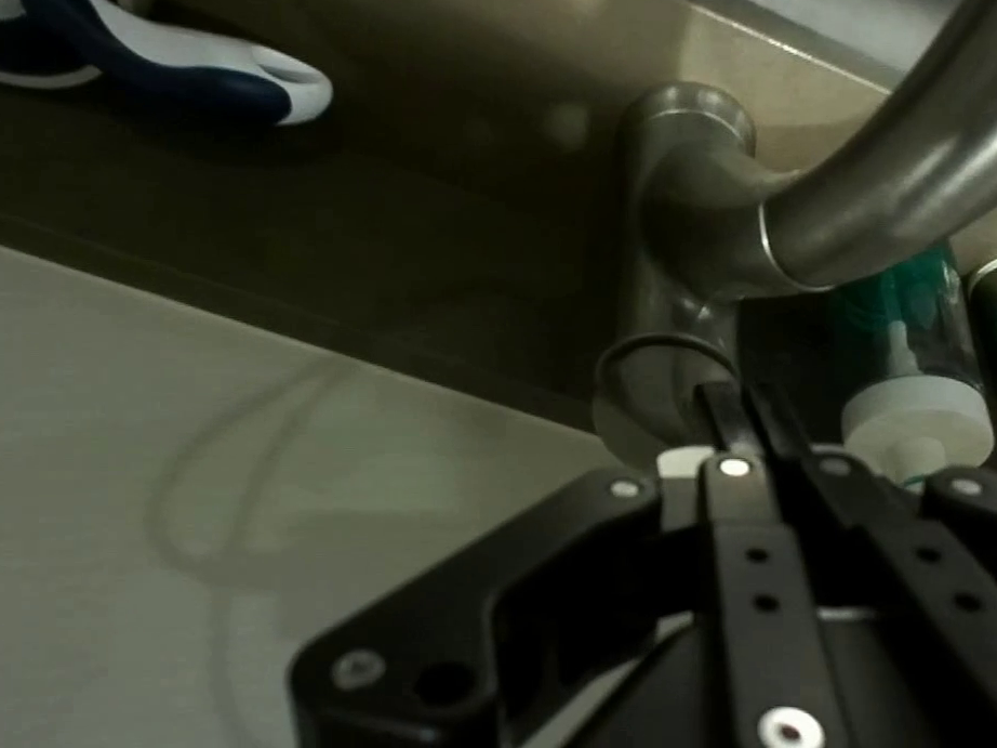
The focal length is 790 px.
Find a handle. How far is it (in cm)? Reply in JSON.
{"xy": [215, 73], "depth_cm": 30.3}
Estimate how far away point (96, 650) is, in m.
0.266
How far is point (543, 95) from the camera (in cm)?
35.4
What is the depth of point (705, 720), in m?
0.078
